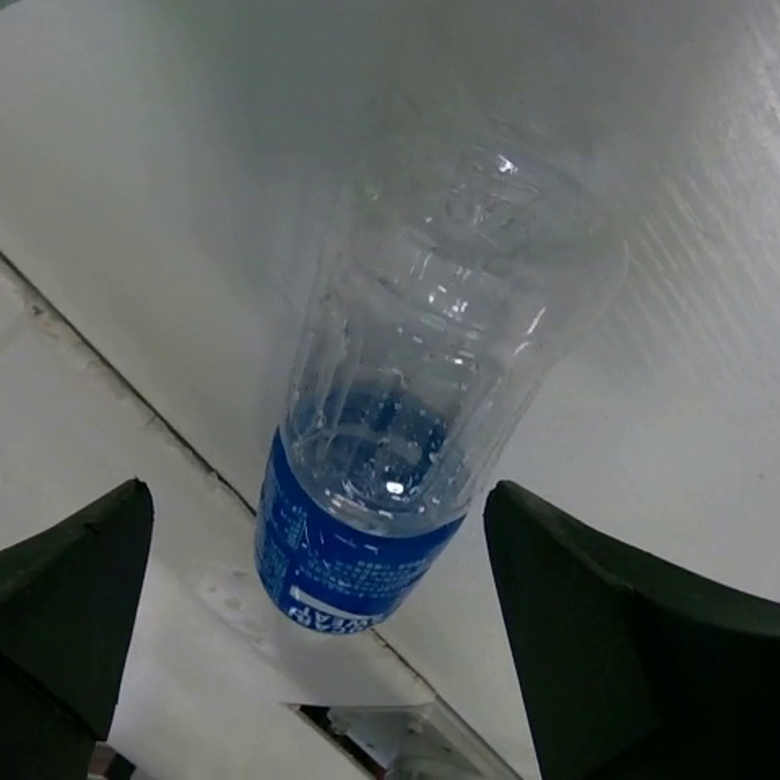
the blue-labelled bottle at (472, 259) horizontal side vs hand ... right
fingertip plane to the blue-labelled bottle at (472, 259) ... 0.067 m
